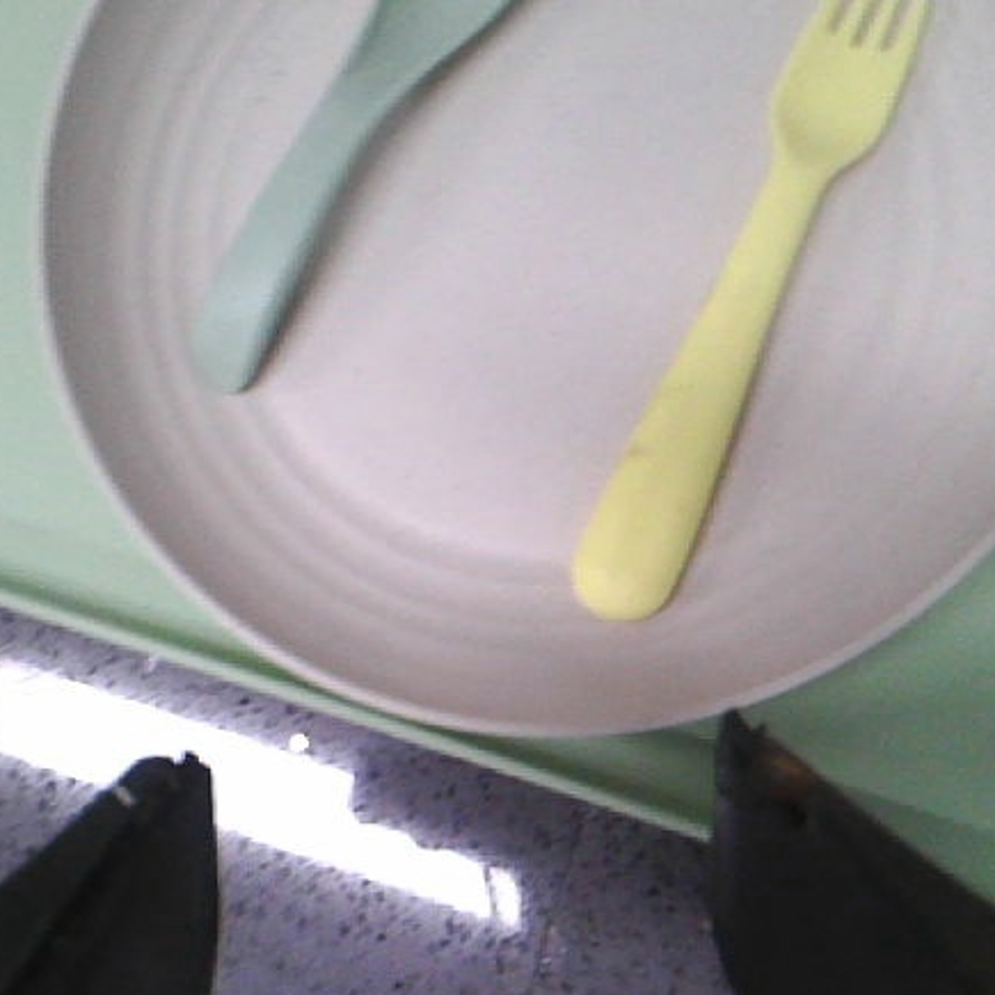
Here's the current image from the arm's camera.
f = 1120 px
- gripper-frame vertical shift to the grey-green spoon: up 7.5 cm
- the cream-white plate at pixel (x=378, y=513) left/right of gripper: left
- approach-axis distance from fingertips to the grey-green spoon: 18.5 cm
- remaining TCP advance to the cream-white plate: 14.4 cm
